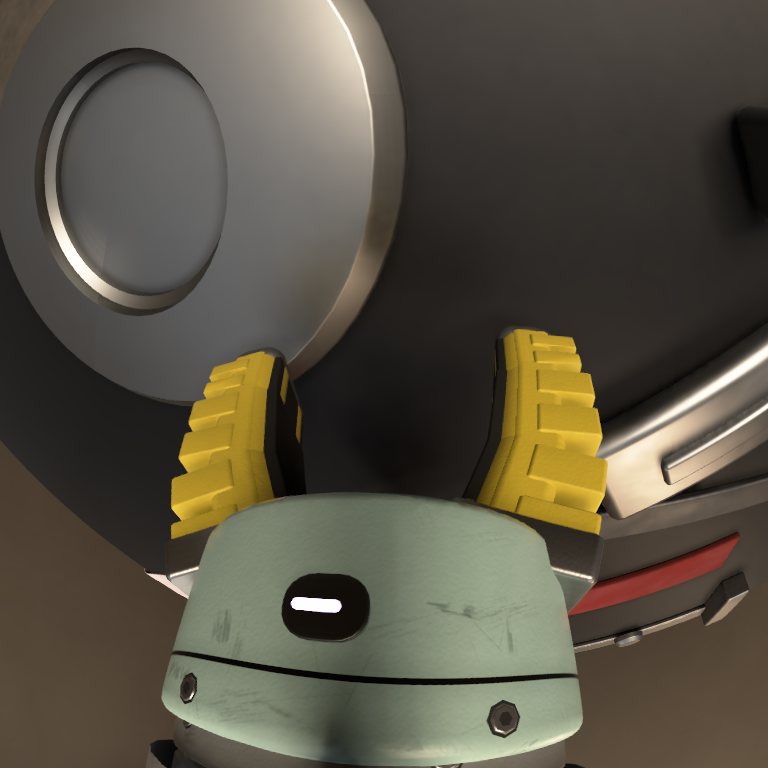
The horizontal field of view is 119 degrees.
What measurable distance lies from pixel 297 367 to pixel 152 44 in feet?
0.481

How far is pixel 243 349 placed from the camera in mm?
147

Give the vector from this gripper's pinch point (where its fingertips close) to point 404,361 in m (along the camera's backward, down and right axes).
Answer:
(-0.041, -0.012, 0.007)

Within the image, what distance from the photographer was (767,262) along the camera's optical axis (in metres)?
0.098

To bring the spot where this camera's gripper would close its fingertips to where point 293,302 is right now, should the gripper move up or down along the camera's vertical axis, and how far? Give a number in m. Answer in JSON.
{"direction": "up", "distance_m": 0.032}

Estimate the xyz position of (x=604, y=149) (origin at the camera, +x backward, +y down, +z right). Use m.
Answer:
(-0.095, -0.082, 0.077)

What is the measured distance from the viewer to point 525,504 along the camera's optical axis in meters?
0.059

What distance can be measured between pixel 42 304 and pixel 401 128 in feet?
0.690

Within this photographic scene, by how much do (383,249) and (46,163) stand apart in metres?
0.177

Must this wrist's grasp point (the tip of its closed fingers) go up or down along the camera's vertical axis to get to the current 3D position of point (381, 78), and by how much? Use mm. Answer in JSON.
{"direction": "up", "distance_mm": 94}

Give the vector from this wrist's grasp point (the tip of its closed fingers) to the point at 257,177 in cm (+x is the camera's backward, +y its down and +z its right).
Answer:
(1.4, -7.1, -4.4)

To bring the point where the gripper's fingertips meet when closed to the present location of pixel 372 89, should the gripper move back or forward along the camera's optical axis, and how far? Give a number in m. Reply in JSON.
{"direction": "back", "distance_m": 0.033}

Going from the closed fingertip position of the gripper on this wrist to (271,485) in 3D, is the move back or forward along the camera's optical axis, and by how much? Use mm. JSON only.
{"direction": "back", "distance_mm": 44}

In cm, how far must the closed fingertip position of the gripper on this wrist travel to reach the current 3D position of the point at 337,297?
4.0

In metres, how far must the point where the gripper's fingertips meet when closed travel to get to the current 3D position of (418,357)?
0.044

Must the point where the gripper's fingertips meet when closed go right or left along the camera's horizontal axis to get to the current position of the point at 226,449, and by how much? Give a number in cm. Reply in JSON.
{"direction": "left", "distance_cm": 3.9}

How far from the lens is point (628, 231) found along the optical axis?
0.111 metres

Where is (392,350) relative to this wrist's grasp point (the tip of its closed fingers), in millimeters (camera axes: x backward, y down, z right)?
(-39, -17, 1)

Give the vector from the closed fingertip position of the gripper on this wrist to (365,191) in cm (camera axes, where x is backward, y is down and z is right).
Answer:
(1.3, -6.3, -0.8)

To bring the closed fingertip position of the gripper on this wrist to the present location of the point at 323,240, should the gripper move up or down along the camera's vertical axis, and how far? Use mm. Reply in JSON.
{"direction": "up", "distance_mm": 50}
